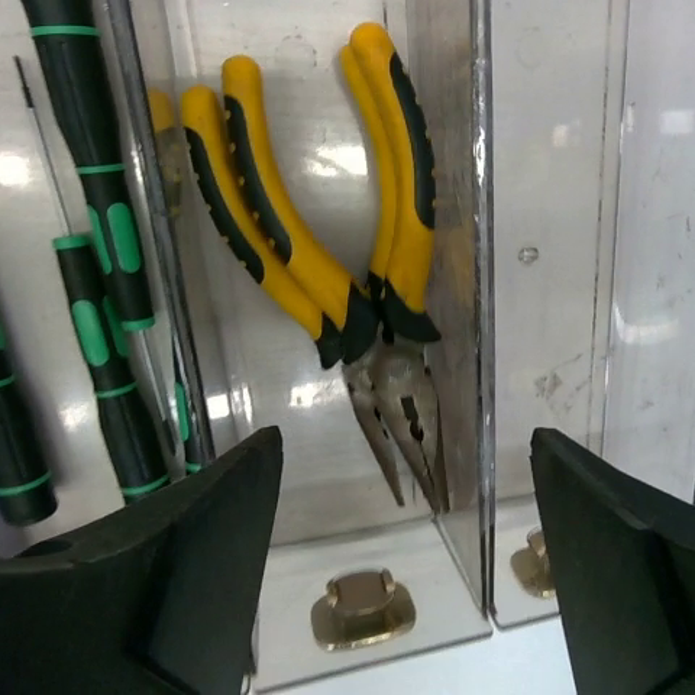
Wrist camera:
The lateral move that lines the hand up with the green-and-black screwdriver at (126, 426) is 9cm left.
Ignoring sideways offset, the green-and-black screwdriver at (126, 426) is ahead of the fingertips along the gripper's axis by 3cm.
